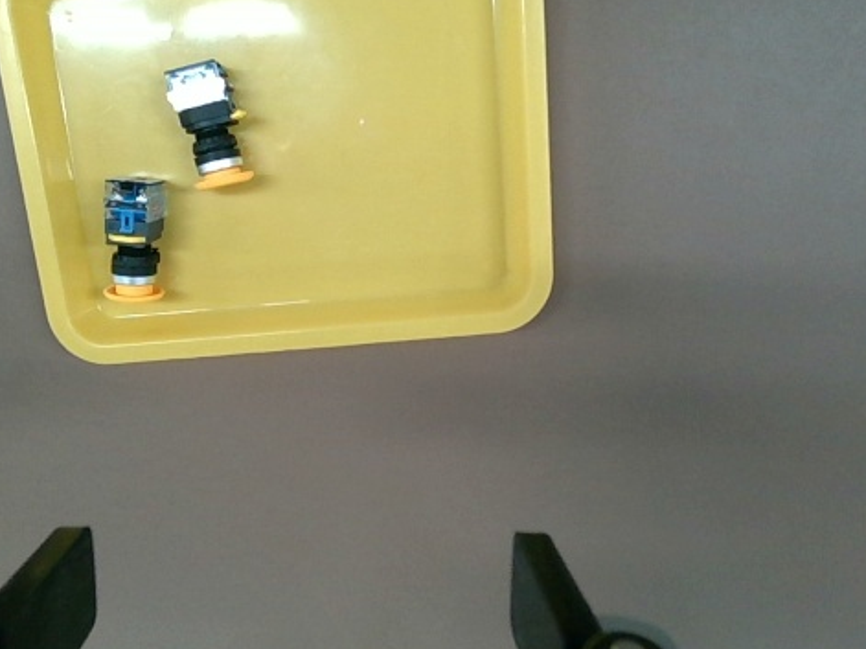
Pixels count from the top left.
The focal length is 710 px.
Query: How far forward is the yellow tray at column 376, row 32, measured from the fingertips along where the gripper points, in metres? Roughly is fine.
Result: 0.31m
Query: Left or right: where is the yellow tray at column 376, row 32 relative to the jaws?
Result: Right
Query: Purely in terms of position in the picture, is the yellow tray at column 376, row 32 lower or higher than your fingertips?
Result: Higher
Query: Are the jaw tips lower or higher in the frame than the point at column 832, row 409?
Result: Lower
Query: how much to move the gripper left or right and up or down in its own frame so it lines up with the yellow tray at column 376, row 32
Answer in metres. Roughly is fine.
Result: Right: 0.03m, then up: 0.19m
